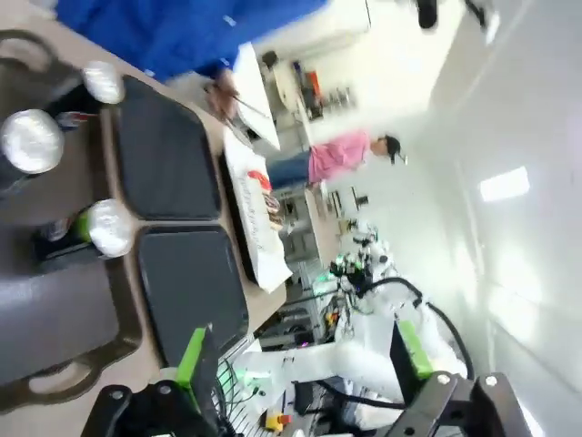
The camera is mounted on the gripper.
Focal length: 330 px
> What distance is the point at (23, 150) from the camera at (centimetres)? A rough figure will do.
It's 17 cm away.
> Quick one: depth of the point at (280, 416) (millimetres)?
Its depth is about 1176 mm.
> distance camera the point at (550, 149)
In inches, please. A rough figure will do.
Maybe 86 in.
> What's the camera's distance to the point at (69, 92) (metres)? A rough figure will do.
Around 0.25 m.
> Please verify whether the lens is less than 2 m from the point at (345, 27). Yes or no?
No
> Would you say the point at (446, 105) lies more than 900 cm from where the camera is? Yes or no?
No
